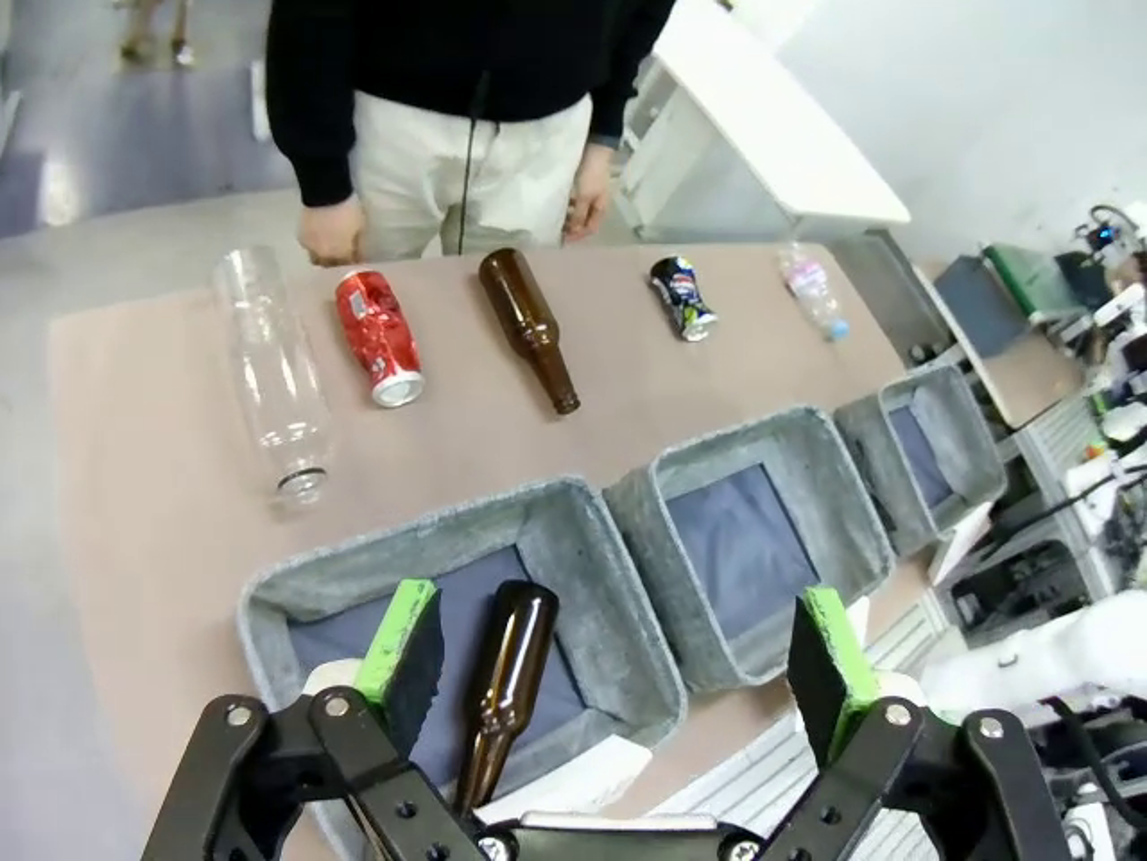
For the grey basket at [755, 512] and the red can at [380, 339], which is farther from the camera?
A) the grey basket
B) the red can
A

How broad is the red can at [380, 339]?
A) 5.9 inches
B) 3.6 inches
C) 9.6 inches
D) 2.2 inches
D

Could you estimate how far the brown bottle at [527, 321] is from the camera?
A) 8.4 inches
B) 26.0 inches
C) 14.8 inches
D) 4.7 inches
B

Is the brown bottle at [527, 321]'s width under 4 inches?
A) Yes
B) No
A

